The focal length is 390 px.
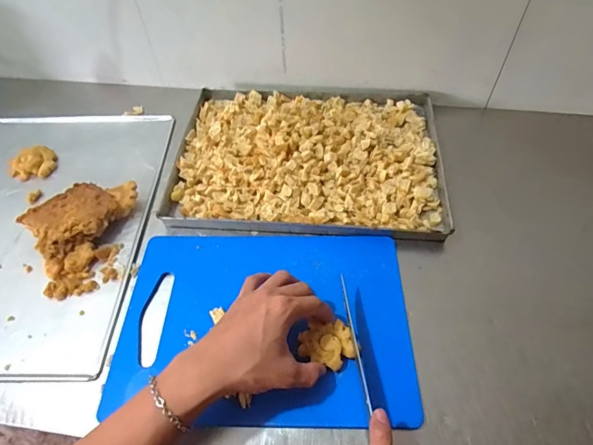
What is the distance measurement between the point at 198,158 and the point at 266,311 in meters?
0.332

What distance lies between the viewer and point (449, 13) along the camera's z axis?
0.625m

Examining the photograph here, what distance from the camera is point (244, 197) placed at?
56.7 cm

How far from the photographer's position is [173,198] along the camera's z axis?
0.578m

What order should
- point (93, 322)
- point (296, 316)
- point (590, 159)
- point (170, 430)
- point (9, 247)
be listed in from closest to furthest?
point (170, 430) < point (296, 316) < point (93, 322) < point (9, 247) < point (590, 159)

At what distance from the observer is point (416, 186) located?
562mm

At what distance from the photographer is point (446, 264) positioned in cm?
51.4

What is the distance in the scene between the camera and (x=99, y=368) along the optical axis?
0.439 meters

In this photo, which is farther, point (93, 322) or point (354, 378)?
point (93, 322)

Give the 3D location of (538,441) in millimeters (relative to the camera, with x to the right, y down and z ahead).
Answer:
(243, 220, 390)

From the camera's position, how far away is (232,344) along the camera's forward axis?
1.176 feet

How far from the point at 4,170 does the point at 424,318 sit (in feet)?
2.228

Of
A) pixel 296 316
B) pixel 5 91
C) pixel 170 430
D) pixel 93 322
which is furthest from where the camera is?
pixel 5 91

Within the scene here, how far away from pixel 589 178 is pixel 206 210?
1.950ft

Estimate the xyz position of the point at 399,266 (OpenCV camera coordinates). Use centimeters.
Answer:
(13.5, 5.8, 51.2)

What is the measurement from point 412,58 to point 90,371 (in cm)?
67.0

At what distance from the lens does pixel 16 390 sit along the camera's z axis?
1.397ft

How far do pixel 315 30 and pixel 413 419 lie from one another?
0.586 m

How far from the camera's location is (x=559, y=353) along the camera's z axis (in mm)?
439

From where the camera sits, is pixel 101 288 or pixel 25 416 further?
pixel 101 288

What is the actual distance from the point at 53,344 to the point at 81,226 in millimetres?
149

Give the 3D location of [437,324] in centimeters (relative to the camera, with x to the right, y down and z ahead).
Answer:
(16.9, 12.2, 46.4)

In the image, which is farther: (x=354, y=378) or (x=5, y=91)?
(x=5, y=91)
